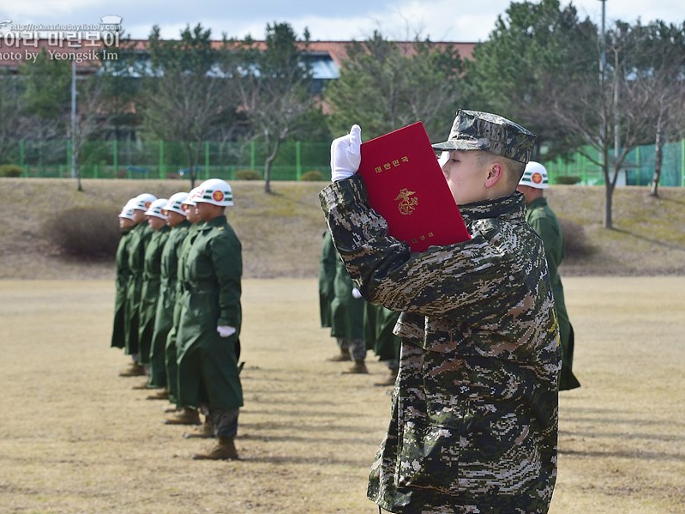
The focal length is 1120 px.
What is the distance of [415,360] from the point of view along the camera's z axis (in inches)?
141

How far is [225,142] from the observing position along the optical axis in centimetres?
5584

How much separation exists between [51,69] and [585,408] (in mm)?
50843

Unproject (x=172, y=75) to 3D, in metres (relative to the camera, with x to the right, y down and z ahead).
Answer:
(-8.12, -8.66, 53.67)

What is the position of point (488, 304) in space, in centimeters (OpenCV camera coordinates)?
(45, 14, 342)

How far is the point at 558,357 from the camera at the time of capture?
364cm

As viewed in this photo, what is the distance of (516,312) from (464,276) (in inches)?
10.0

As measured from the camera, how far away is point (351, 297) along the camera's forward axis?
14218 millimetres

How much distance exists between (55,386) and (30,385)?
300 mm

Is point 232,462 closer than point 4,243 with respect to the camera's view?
Yes

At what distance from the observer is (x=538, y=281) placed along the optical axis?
11.7ft

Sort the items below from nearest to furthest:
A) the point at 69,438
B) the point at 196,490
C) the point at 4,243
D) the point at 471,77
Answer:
the point at 196,490 < the point at 69,438 < the point at 4,243 < the point at 471,77

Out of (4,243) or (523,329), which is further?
(4,243)

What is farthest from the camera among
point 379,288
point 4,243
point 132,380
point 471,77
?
point 471,77

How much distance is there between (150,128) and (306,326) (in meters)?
38.9

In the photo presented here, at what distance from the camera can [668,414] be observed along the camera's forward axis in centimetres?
1027

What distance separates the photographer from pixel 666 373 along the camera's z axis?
511 inches

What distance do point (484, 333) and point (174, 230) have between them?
813 centimetres

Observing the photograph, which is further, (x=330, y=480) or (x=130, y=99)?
(x=130, y=99)

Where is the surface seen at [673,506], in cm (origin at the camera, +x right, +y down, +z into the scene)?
(204, 154, 688)

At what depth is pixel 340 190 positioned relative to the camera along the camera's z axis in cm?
336

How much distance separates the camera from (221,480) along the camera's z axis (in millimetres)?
7927

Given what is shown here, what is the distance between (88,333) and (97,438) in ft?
31.8
